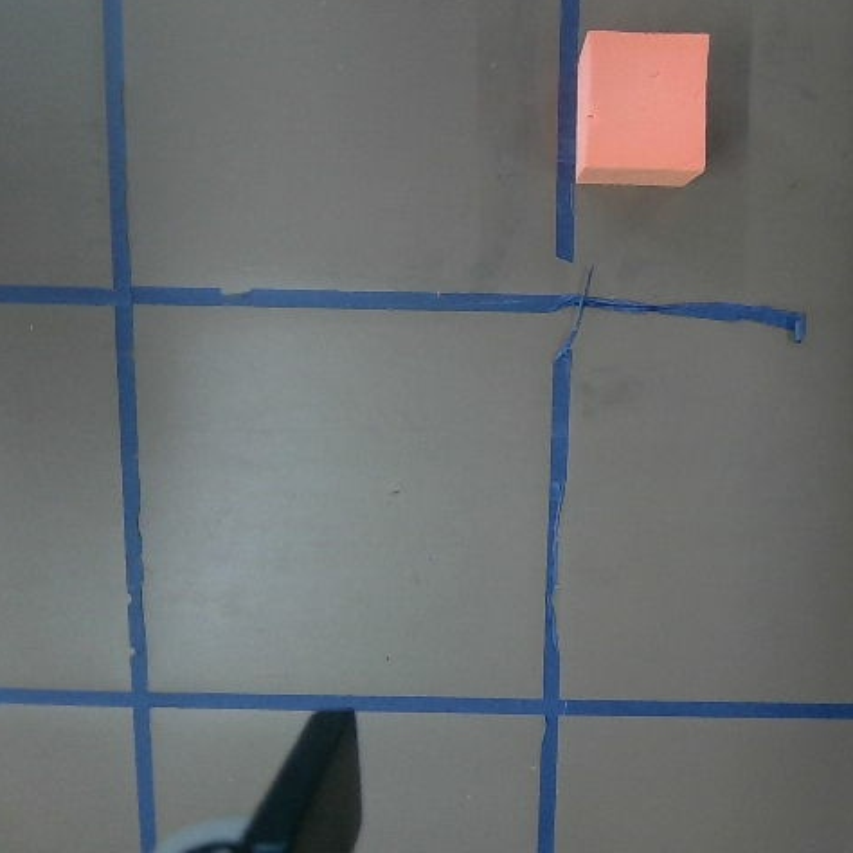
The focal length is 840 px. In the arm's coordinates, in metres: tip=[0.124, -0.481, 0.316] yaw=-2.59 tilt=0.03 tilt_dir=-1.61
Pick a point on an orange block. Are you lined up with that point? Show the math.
Orange block: pixel (639, 80)
Spot straight below the gripper: (563, 479)
Error right in the picture ~ 0.039 m
Error up in the picture ~ 0.198 m
Picture right, in the arm's axes = (cos(yaw), sin(yaw)) = (cos(-2.59), sin(-2.59)) = (-0.852, -0.524)
Picture up, in the arm's axes = (-sin(yaw), cos(yaw)) = (0.524, -0.852)
Move = error right * picture right + error up * picture up = 0.039 * (-0.852, -0.524) + 0.198 * (0.524, -0.852) = (0.071, -0.189) m
New position = tip + move = (0.124, -0.481) + (0.071, -0.189) = (0.195, -0.670) m
Distance to move = sqrt(0.071**2 + (-0.189)**2) = 0.202 m
Lined up (within 0.02 m)? 0.202 >= 0.02, so no
